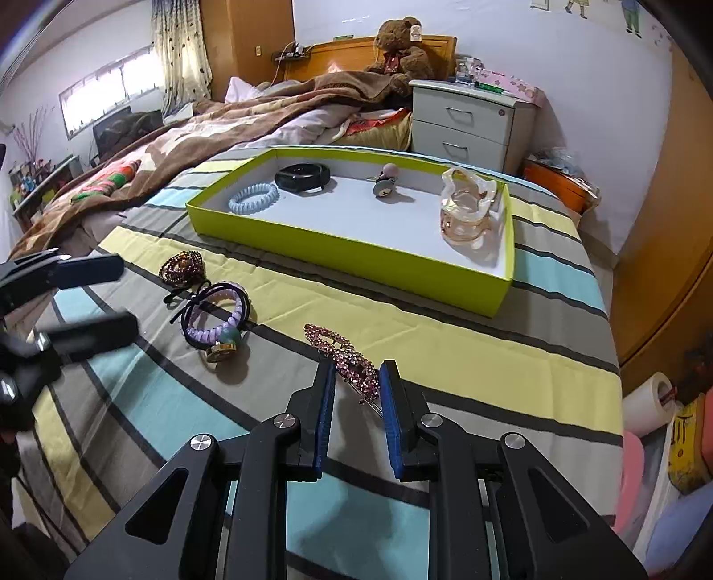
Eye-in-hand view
Question: How far is the surface at [253, 262] from me, looking through this camera? (Unit: centimeters) Use a full sentence.
Answer: The depth of the surface at [253, 262] is 20.1 centimetres.

Question: How do the striped bedspread @ [446, 357] and the lime-green box @ [357, 256] compare, which is closer to the camera? Use a full sentence.
Answer: Of the striped bedspread @ [446, 357] and the lime-green box @ [357, 256], nearest the camera position is the striped bedspread.

Question: Tell me how far into the scene the pink rhinestone hair clip @ [346, 357] sits, measured from the camera. (Unit: centimeters) Use a full sentence.
Answer: The pink rhinestone hair clip @ [346, 357] sits 12.9 centimetres from the camera.

Question: Which sits in front relative to the camera, the small charm @ [383, 181] or the surface at [167, 391]? Use a full sentence.
Answer: Between the small charm @ [383, 181] and the surface at [167, 391], the one more in the foreground is the surface at [167, 391].

Question: Is the grey two-drawer nightstand @ [463, 125] in excess of 200 centimetres from the lens? (yes/no)
Answer: no

